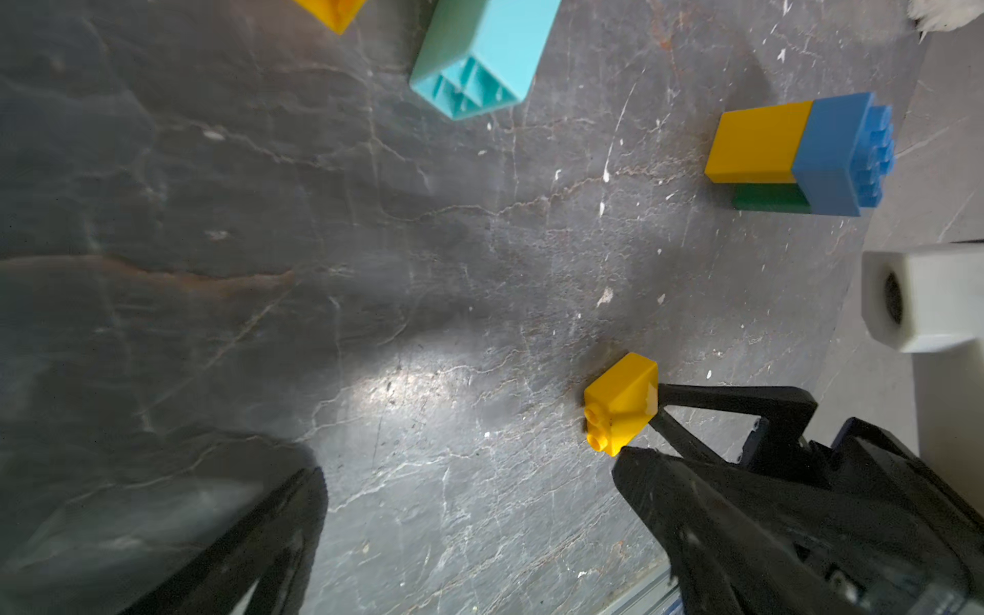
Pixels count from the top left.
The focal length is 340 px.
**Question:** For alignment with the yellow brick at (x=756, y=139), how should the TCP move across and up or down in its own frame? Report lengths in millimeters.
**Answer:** right: 133 and up: 75

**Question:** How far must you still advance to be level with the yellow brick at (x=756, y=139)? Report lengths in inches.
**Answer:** 4.9

